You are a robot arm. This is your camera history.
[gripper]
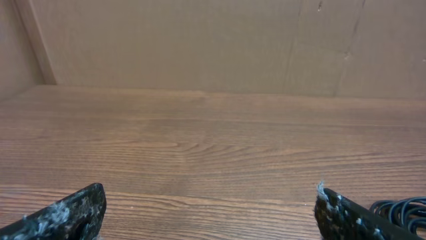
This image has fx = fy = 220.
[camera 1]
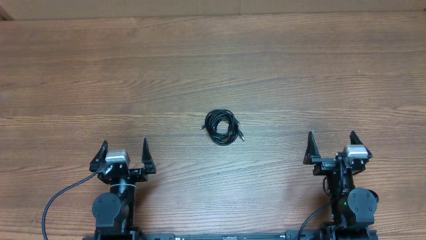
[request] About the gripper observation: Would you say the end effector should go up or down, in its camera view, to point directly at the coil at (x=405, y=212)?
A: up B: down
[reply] B: down
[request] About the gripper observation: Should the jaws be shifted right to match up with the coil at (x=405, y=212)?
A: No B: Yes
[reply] B: Yes
